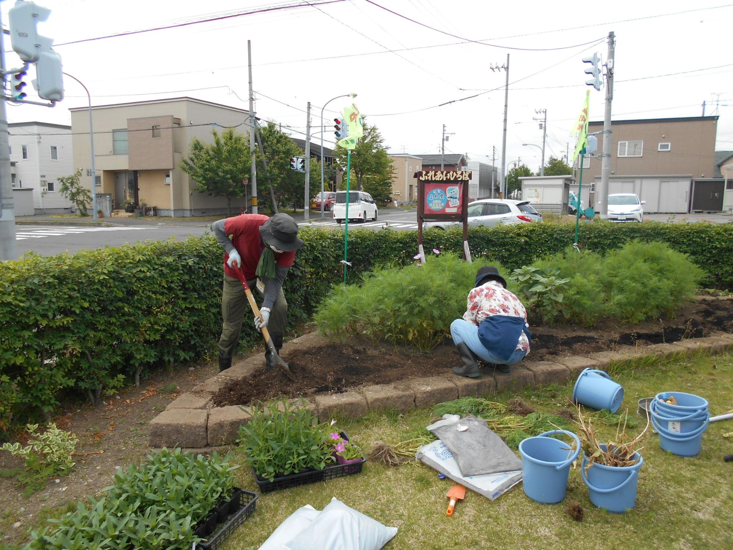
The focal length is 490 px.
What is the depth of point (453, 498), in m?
2.82
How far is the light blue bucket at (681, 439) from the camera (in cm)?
320.1
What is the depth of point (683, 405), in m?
3.31
